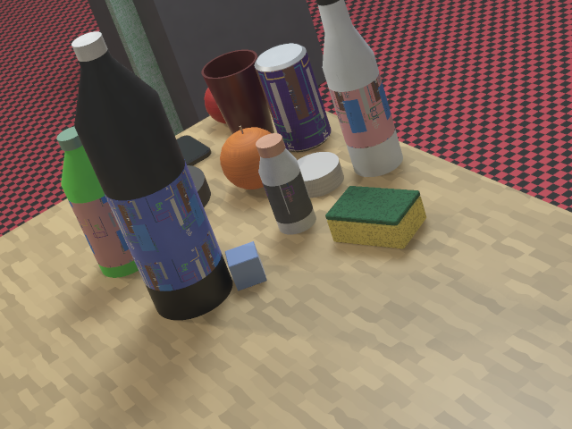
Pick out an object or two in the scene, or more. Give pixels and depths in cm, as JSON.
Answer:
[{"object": "cylinder", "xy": [321, 172], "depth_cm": 134.4}]

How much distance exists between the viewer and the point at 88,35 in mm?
1106

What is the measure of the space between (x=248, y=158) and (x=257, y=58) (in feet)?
0.46

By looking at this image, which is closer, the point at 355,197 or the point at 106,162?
the point at 106,162

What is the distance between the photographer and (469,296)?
3.654 ft

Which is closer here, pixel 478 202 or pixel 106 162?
pixel 106 162

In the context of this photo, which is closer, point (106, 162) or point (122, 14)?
point (106, 162)

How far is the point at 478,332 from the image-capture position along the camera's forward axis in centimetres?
106.5

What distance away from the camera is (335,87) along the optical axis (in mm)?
1295

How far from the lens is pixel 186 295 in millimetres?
1204

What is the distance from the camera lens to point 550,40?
9.703ft

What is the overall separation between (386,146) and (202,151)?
288 millimetres

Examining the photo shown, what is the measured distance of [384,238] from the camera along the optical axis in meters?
1.21

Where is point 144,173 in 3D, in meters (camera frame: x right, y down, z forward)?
(-0.138, -0.040, 1.128)

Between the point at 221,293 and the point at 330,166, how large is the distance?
223mm

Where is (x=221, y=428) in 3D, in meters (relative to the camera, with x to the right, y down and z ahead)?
(-0.059, 0.196, 1.060)

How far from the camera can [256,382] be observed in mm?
1101

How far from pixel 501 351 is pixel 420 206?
0.788 ft
